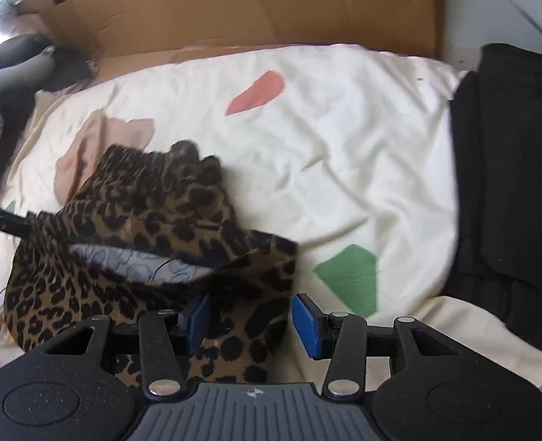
Please give distance of point column 131, row 154 from point column 359, row 189.
A) 22 cm
B) 12 cm
A)
Depth to point column 42, row 139, please.
A) 156 cm
B) 46 cm
C) 85 cm
D) 25 cm
B)
Of point column 359, row 189 and point column 500, row 217, which one is farther from the camera?
A) point column 500, row 217
B) point column 359, row 189
B)
